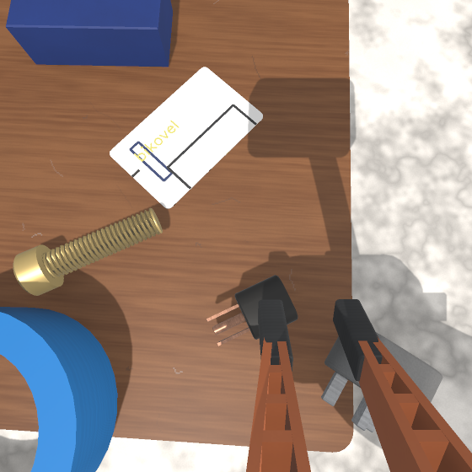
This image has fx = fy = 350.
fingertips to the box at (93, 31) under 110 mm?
no
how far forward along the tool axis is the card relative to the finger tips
106 mm
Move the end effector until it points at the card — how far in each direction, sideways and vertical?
62 mm left, 51 mm up
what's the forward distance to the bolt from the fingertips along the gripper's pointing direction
41 mm
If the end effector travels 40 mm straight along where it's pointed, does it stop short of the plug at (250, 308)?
no
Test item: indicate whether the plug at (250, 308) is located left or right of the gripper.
left
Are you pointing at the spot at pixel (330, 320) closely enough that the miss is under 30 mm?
no
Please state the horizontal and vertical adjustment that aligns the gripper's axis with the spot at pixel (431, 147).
91 mm right, 45 mm up
